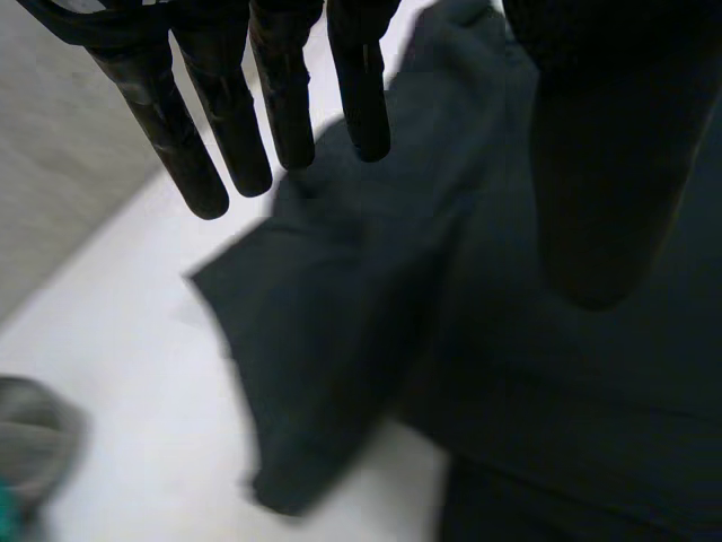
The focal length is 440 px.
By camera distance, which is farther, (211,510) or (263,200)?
(263,200)

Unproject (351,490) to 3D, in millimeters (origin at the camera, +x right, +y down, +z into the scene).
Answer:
(-5, 104, 212)

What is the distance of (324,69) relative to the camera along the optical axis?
2.092 ft

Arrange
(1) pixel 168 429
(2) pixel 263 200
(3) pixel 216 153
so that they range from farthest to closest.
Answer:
1. (3) pixel 216 153
2. (2) pixel 263 200
3. (1) pixel 168 429

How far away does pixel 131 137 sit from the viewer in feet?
2.23

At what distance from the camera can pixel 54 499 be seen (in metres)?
0.30

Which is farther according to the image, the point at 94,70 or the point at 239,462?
the point at 94,70

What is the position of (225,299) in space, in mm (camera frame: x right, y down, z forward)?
(-109, 20, 353)

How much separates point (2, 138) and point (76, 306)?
0.26 m

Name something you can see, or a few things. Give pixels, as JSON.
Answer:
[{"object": "loose leg cloth", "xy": [339, 338]}]

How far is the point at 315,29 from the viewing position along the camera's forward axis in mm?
837

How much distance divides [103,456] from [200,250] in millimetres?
205

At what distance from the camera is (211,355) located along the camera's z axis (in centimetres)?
32.6

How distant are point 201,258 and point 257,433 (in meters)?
0.23

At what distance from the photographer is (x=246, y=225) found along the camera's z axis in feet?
1.41

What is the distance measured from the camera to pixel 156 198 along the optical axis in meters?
0.64

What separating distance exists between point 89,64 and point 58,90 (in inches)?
2.31

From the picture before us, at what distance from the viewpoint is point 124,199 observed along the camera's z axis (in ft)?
2.26
